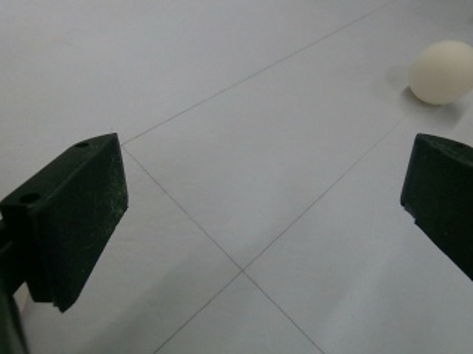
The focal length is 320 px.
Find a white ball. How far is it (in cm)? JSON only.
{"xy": [445, 70], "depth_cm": 19.5}
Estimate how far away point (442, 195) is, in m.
0.080
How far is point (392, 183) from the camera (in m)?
0.173
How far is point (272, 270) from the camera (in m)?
0.135
